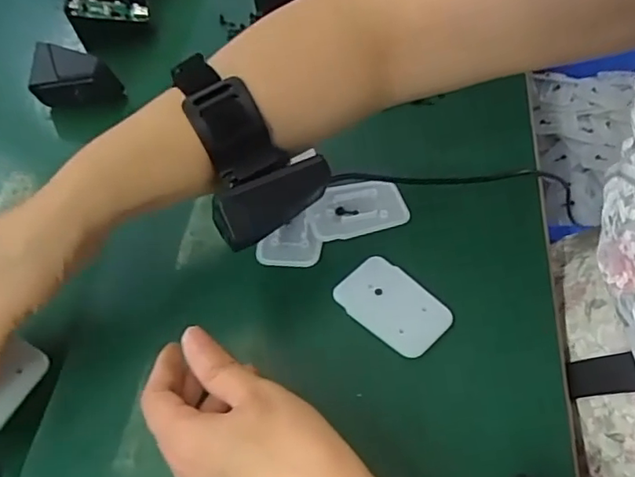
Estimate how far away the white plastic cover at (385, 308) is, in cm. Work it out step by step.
Edge pixels: (351, 272), (435, 342)
True span ~ 6.8 cm
Apparent span = sqrt((435 - 351)**2 + (342 - 272)**2) = 109 px
Focal length ~ 560 px
Depth = focal length * true span / apparent span = 560 * 6.8 / 109 = 34.9 cm
